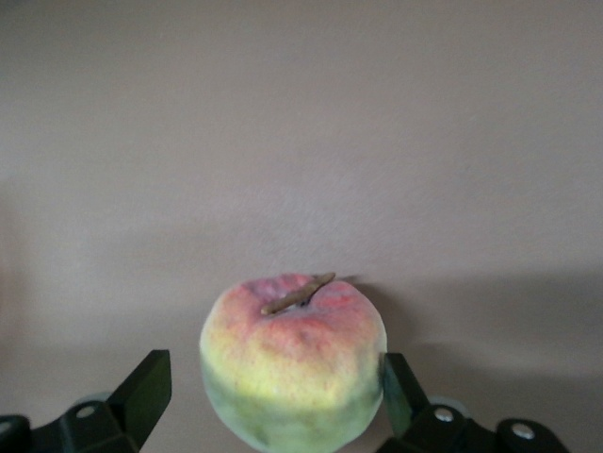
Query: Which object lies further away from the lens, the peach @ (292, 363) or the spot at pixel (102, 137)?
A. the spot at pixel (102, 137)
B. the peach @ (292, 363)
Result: A.
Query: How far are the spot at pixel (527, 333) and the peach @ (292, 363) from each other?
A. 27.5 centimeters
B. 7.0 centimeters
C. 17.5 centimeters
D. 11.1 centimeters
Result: D.
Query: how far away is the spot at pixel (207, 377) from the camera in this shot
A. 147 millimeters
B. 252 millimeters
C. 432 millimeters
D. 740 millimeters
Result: A.
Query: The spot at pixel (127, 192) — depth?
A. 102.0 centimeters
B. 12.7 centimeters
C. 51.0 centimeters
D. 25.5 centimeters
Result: D.
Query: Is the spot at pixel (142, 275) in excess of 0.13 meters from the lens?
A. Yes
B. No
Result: A.
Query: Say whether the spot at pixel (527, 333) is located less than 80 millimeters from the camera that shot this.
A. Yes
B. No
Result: B.
